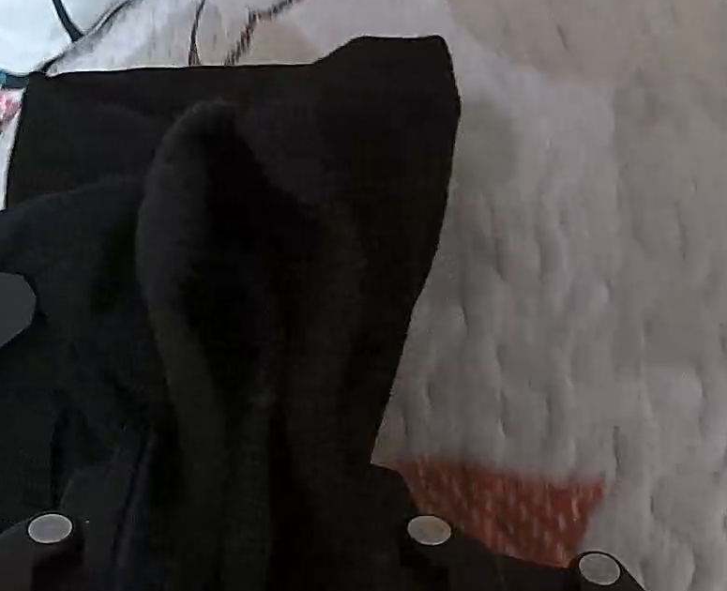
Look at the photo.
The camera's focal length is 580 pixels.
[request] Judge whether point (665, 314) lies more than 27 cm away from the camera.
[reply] no
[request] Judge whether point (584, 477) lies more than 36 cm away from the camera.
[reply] no
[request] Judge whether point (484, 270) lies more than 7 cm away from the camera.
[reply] yes
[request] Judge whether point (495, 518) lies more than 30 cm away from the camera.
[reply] no
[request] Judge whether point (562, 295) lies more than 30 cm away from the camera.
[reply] no
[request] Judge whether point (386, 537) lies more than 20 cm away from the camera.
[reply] no
